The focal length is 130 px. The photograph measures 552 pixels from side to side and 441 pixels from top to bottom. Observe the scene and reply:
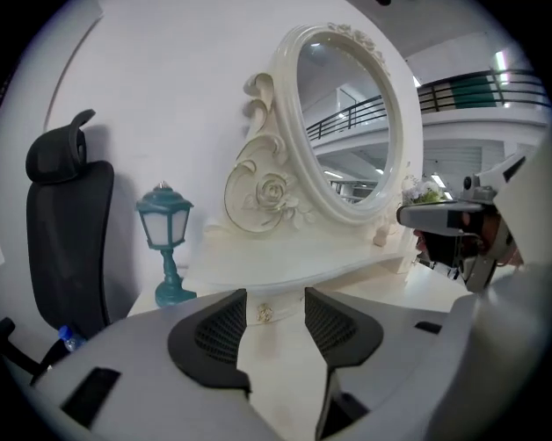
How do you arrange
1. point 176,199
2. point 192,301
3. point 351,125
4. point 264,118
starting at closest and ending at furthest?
1. point 192,301
2. point 176,199
3. point 264,118
4. point 351,125

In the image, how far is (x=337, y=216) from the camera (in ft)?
1.013

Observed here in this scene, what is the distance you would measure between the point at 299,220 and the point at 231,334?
240 millimetres

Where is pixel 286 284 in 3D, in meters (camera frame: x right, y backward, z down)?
(0.013, -0.147, 0.075)

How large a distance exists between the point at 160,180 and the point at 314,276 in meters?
0.379

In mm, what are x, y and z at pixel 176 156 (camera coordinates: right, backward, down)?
(-231, -247, -149)

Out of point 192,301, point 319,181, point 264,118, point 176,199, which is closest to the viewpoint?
point 192,301

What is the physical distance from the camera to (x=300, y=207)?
282mm

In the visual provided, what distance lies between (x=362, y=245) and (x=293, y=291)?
10.93 inches

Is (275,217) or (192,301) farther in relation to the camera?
(275,217)

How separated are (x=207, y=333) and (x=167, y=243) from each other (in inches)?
5.42

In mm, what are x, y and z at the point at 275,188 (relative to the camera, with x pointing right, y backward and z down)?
(-1, -232, -57)

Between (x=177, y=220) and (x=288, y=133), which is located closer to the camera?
(x=177, y=220)

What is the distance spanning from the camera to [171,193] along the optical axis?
0.142m

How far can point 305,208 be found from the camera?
0.287 m

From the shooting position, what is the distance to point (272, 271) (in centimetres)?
16.9

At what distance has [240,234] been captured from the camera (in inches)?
9.67

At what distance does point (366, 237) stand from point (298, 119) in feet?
1.273

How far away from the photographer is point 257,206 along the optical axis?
0.791ft

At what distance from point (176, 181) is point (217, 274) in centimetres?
25.5

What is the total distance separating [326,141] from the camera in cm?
365.0

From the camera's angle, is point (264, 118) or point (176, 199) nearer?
point (176, 199)

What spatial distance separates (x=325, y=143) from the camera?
3693 millimetres
